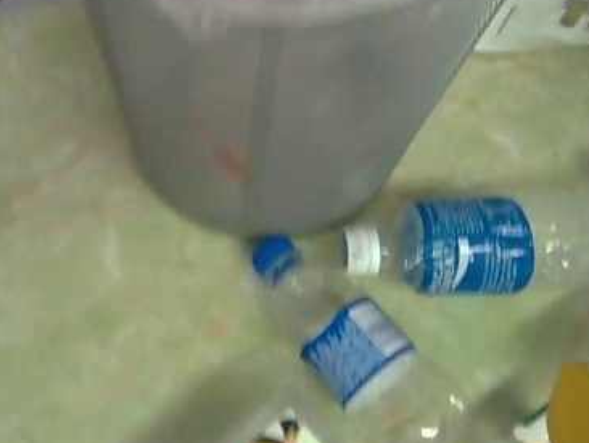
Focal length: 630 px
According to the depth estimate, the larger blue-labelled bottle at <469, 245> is 402 mm from the camera.
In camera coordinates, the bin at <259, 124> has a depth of 294 mm.
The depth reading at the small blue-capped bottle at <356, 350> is 371 mm.
